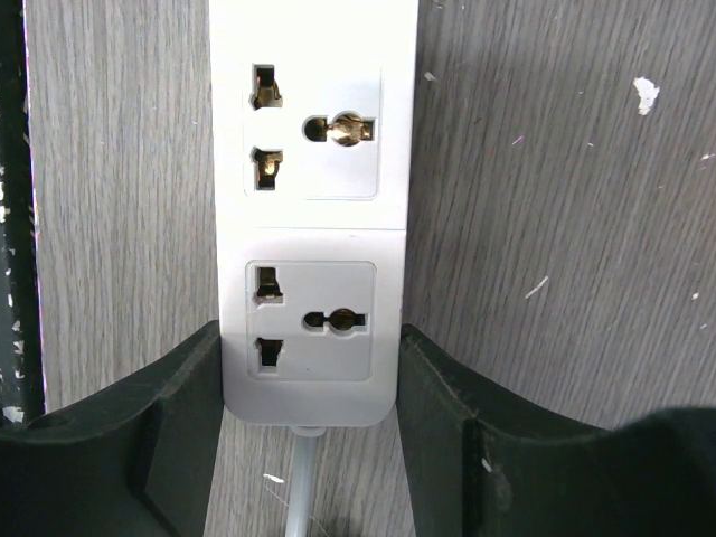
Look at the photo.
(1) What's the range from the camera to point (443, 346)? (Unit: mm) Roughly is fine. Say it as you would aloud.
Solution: One hundred seventy-four millimetres
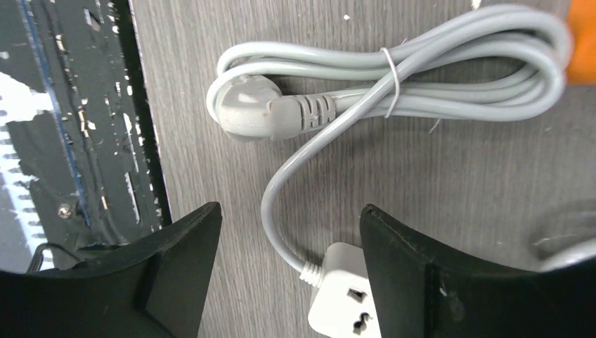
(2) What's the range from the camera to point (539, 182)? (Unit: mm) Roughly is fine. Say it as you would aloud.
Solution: One hundred sixty-nine millimetres
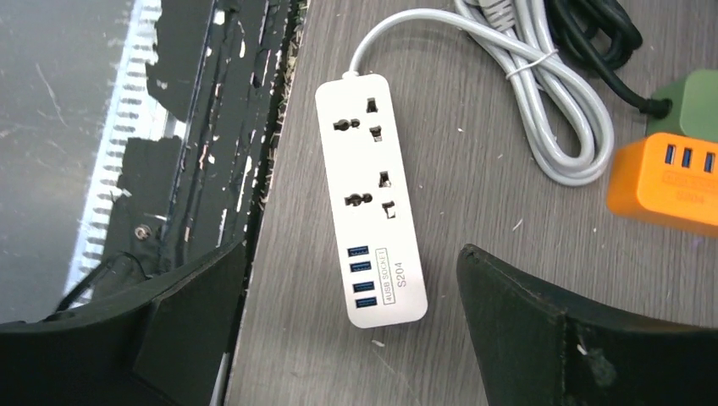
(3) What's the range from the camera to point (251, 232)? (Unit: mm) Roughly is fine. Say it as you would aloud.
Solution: Two hundred sixty-five millimetres
